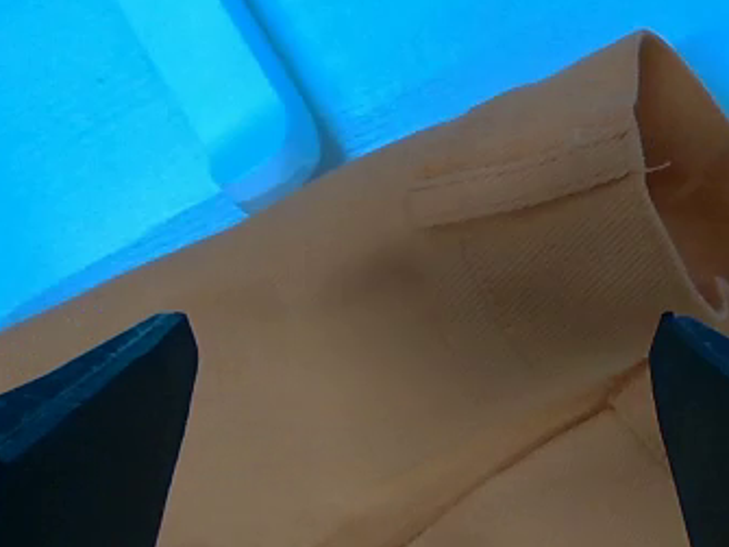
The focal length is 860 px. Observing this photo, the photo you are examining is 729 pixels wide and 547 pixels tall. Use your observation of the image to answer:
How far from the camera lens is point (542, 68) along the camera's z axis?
0.825 ft

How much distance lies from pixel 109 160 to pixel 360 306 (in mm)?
109

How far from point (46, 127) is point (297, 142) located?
9.0cm

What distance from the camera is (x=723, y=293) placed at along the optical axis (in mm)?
226

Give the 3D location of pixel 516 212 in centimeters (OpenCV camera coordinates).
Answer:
(3.6, -1.4, 20.1)

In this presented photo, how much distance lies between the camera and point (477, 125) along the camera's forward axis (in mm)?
214

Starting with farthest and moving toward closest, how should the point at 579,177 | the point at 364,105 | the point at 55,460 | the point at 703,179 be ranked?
the point at 364,105 > the point at 703,179 > the point at 579,177 > the point at 55,460

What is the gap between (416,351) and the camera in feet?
0.73

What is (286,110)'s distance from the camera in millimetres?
251

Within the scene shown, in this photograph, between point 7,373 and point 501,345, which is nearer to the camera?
point 501,345

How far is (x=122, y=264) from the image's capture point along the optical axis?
0.28 meters

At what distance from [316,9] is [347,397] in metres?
0.12

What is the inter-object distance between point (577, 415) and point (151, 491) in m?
0.13

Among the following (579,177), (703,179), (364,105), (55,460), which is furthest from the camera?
(364,105)

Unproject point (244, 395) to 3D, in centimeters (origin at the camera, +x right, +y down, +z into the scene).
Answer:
(-3.2, 3.3, 23.9)

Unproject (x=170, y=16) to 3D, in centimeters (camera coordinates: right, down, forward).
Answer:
(-5.8, -7.7, 25.6)

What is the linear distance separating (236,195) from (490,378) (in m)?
0.09

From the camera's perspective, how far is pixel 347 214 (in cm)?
22.1

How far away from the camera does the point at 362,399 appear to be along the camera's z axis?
0.23 metres

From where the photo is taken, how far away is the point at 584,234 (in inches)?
7.75

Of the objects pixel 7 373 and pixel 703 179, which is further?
pixel 7 373

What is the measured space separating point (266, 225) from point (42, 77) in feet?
0.35

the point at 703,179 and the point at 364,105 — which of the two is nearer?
the point at 703,179
